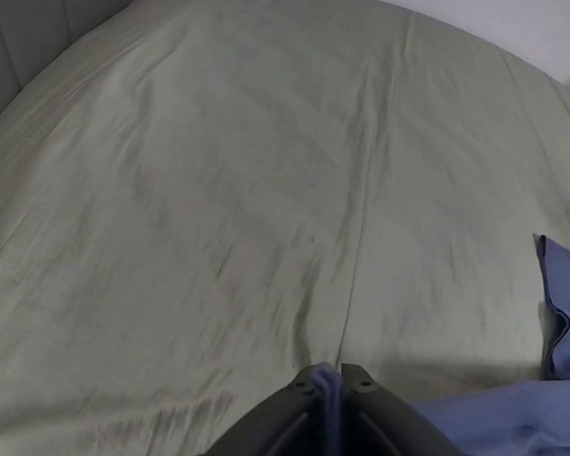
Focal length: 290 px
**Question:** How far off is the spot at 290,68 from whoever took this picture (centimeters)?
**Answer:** approximately 34.1 cm

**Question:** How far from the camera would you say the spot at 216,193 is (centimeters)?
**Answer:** approximately 23.3 cm

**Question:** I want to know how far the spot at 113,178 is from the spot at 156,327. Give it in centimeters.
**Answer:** approximately 14.1 cm

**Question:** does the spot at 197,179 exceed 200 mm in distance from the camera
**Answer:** yes

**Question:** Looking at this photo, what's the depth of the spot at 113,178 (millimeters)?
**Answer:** approximately 236 mm

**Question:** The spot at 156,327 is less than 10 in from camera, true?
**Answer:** yes

